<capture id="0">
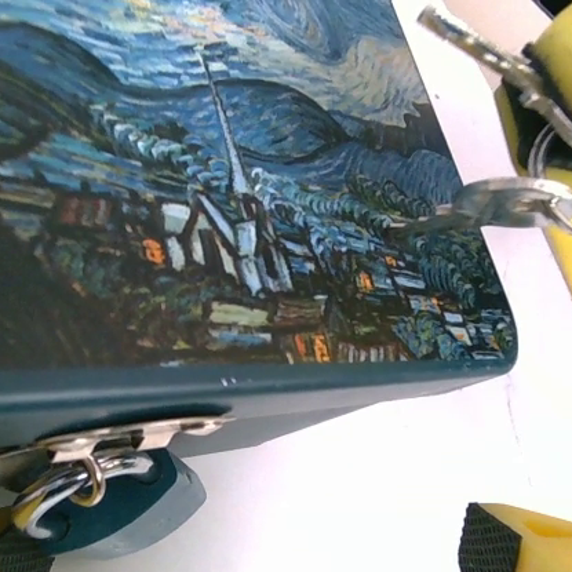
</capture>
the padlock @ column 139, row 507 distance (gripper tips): 23mm
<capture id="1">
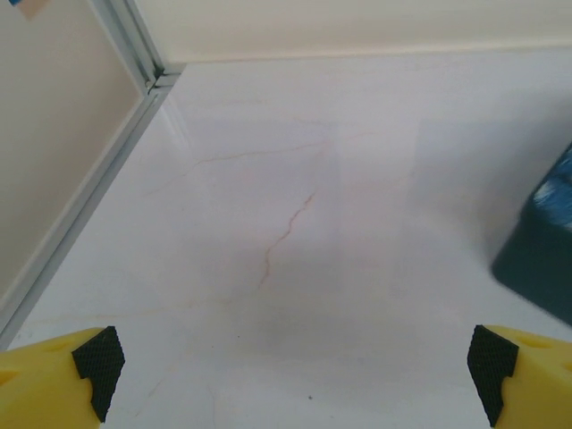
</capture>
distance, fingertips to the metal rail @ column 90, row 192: 340mm
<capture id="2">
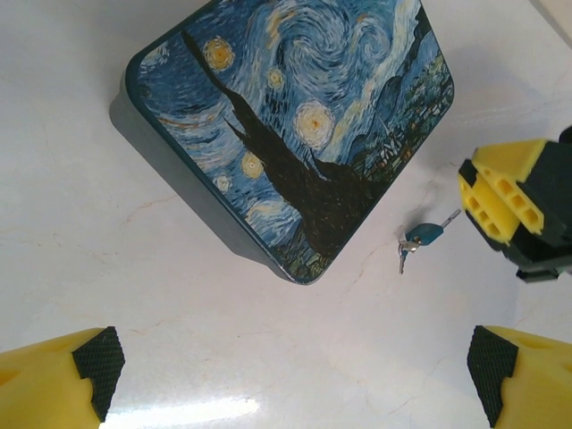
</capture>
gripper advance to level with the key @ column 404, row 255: 214mm
